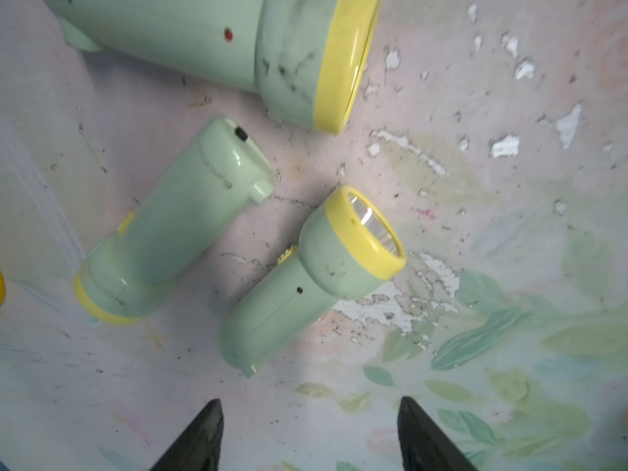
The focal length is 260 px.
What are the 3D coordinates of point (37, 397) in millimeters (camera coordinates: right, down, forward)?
(-299, 162, 270)

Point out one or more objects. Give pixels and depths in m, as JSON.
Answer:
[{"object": "bench", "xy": [513, 293], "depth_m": 0.154}]

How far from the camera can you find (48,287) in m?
0.20

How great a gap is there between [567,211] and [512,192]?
0.093 ft

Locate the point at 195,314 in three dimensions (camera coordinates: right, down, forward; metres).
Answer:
(-0.089, 0.056, 0.193)

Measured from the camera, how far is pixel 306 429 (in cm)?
23.0

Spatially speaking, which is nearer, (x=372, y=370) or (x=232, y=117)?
(x=232, y=117)

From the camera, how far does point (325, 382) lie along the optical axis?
8.02 inches

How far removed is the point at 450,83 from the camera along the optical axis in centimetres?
12.0

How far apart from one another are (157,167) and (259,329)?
0.10m

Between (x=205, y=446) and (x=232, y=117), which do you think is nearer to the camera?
(x=205, y=446)

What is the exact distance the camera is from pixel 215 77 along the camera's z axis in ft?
0.34

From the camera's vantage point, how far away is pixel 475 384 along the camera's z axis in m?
0.18

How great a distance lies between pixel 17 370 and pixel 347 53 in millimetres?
394

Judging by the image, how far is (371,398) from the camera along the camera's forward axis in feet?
0.67

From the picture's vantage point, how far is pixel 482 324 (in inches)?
6.48

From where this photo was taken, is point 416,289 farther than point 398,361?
No

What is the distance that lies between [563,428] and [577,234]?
153mm
